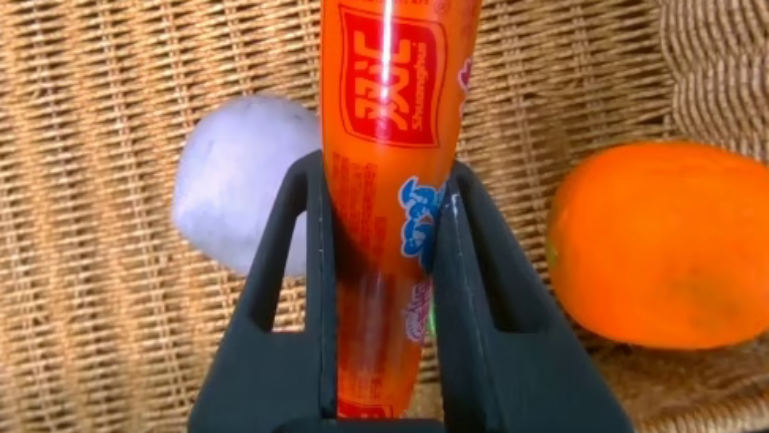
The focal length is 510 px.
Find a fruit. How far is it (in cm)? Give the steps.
Location: (678, 234)
Opposite edges: (677, 143), (677, 348)
Size in pixels = 348 - 143 = 205 px
Physical size ~ 6.6 cm
Distance = focal length * physical size / size in pixels = 510 * 6.6 / 205 = 16.4 cm
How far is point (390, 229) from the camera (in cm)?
10.2
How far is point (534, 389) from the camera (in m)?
0.068
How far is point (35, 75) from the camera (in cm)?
22.3
